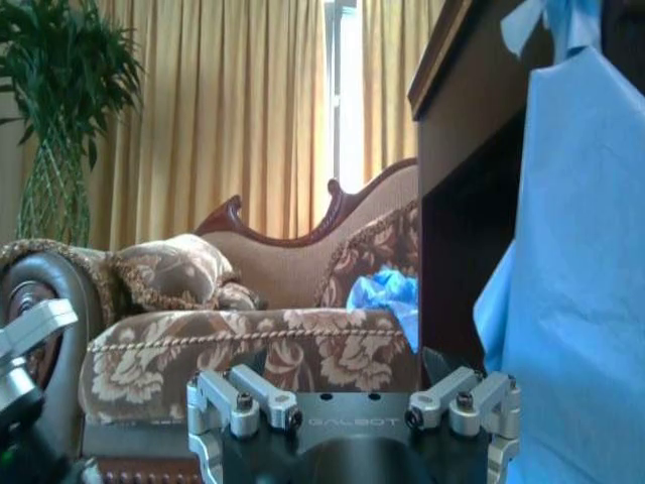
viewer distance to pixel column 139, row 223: 8 feet
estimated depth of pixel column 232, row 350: 3 feet
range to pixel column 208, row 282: 4 feet
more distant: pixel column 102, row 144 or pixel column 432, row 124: Pixel column 102, row 144
